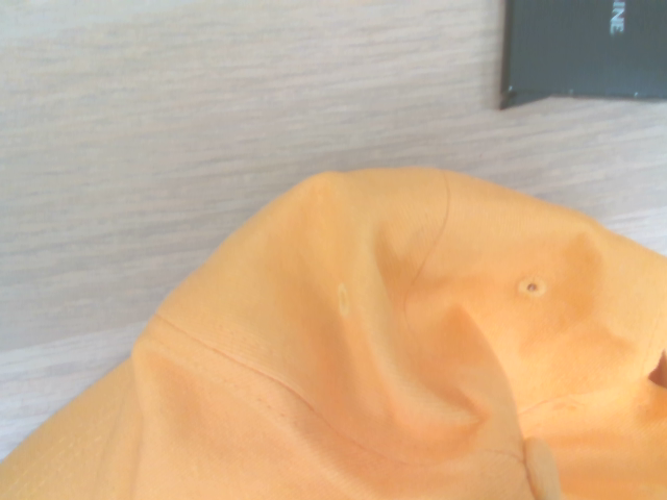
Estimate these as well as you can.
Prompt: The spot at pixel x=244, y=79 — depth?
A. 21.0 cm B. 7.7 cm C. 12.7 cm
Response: A

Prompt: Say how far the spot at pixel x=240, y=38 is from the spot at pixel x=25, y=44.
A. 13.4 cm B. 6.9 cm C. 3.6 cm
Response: B

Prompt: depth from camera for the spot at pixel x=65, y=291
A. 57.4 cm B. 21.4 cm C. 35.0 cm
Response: B

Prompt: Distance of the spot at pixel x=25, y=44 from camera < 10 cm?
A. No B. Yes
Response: A

